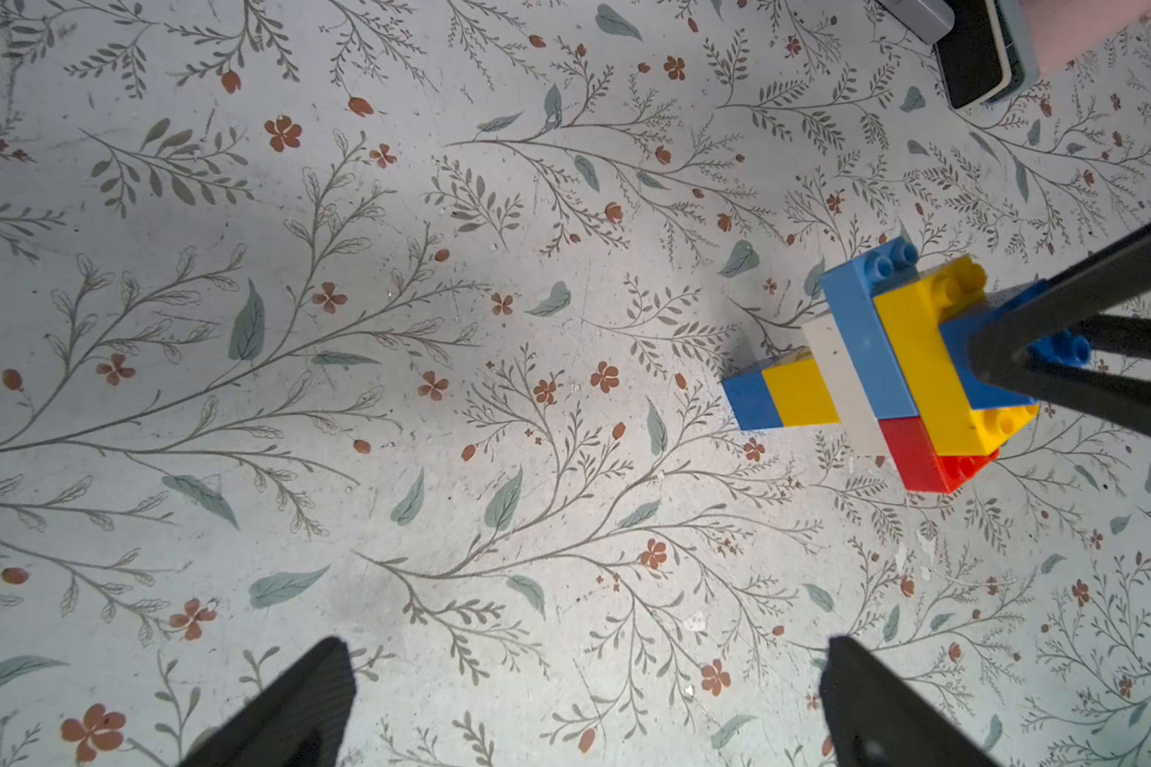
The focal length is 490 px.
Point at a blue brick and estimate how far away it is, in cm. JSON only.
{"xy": [882, 270], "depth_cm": 19.1}
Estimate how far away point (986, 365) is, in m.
0.15
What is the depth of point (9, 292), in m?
0.20
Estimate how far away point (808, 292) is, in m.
0.33
